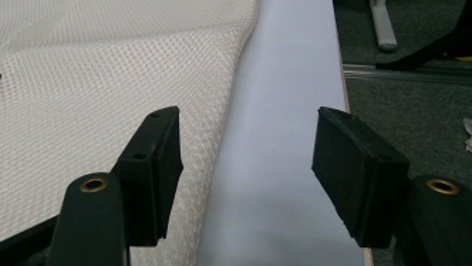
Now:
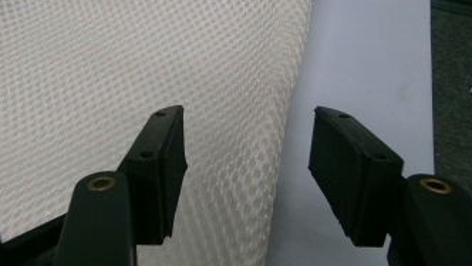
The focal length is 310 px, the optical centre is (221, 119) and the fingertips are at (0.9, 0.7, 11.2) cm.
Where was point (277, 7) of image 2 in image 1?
[207, 67]
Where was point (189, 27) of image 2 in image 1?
[138, 94]
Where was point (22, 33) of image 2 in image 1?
[3, 117]
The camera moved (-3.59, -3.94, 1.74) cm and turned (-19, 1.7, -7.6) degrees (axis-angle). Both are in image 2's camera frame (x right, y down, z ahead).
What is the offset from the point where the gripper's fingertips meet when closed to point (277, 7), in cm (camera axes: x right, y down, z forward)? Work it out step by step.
In image 1: (207, 67)
Lens distortion: small
Without the rotation = (207, 67) rotated by (19, -1.7, 7.6) degrees = (211, -52)
Shift in x = 211 − 277 = -66 px
Pixels from centre = 211 − 221 = -10 px
Depth = (focal length × move right − pixels from centre × move ahead) / shift = (310 × (-3.59) − (-10) × 1.74) / (-66) = (-1112.9 − (-17.4)) / (-66) = -1095.5 / (-66) = 16.6 cm
Right of the camera = (x − centre x) × depth / focal length = (277 − 221) × 16.6 / 310 = 3.0 cm
Down from the camera = (y − centre y) × depth / focal length = (7 − 119) × 16.6 / 310 = -6.0 cm
From the fingertips = (right, down, depth) − fingertips = (3.0, -6.0, 16.6) − (0.9, 0.7, 11.2) = (2.1, -6.7, 5.4) cm
Between the fingers? no
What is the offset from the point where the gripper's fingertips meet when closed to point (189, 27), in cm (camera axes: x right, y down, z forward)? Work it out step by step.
In image 1: (138, 94)
Lens distortion: small
Without the rotation = (138, 94) rotated by (19, -1.7, 7.6) degrees = (131, -30)
Shift in x = 131 − 189 = -58 px
Pixels from centre = 131 − 221 = -90 px
Depth = (focal length × move right − pixels from centre × move ahead) / shift = (310 × (-3.59) − (-90) × 1.74) / (-58) = (-1112.9 − (-156.6)) / (-58) = -956.3 / (-58) = 16.5 cm
Right of the camera = (x − centre x) × depth / focal length = (189 − 221) × 16.5 / 310 = -1.7 cm
Down from the camera = (y − centre y) × depth / focal length = (27 − 119) × 16.5 / 310 = -4.9 cm
From the fingertips = (right, down, depth) − fingertips = (-1.7, -4.9, 16.5) − (0.9, 0.7, 11.2) = (-2.6, -5.6, 5.3) cm
Between the fingers? no
